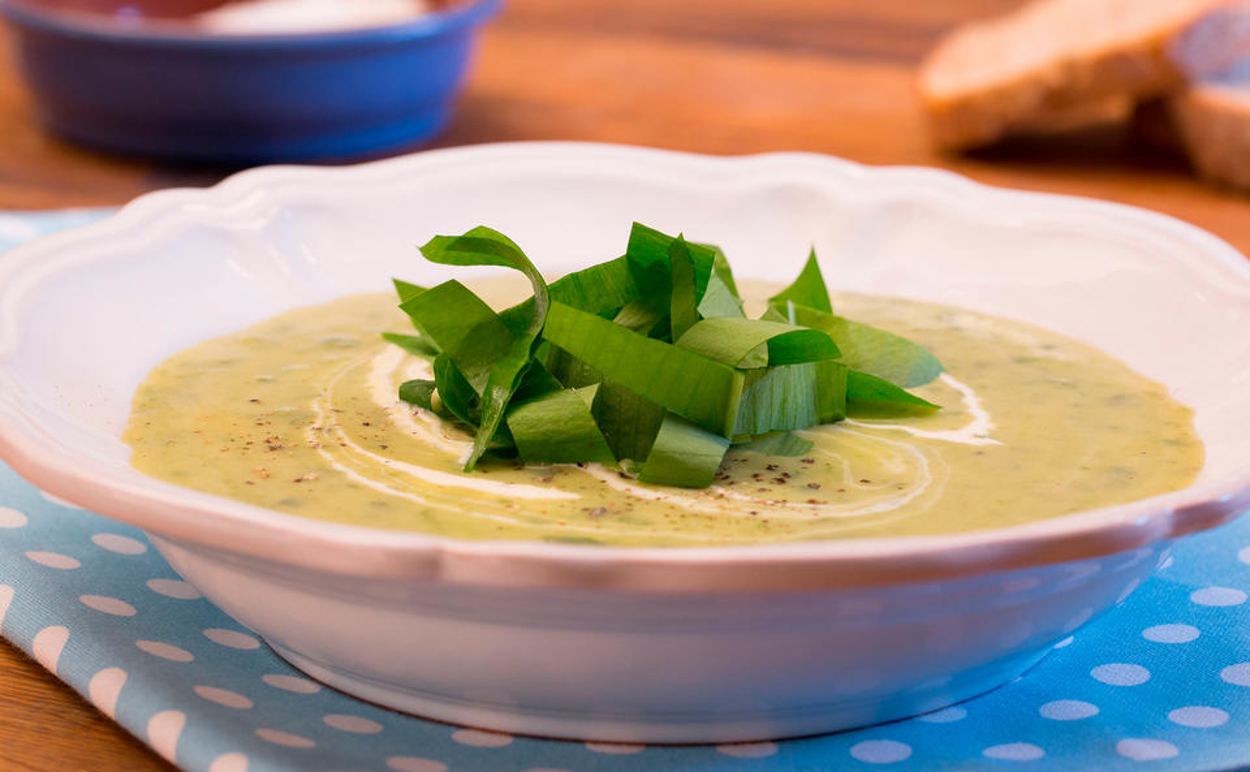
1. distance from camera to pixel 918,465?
36.9cm
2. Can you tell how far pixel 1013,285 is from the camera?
47.0cm
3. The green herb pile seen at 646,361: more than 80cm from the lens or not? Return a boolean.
false
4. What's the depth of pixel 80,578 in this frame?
37.7cm
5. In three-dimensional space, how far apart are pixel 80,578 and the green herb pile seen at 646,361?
10.0cm
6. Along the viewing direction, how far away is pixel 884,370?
40.3cm
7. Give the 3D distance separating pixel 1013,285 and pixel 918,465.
11.1cm
